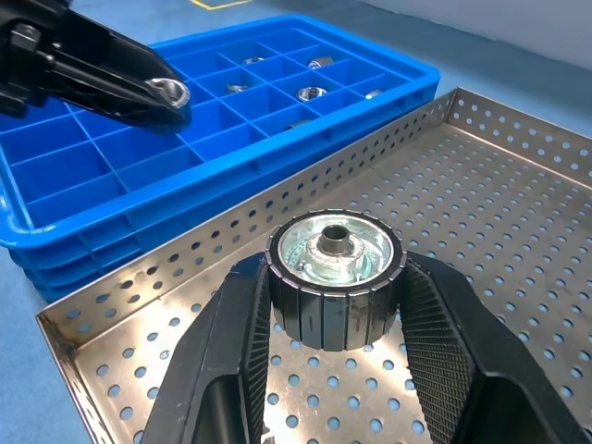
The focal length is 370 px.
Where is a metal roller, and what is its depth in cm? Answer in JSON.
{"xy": [336, 261], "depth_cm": 8.9}
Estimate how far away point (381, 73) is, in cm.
39.5
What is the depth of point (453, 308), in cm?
6.8
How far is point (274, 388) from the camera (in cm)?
19.6
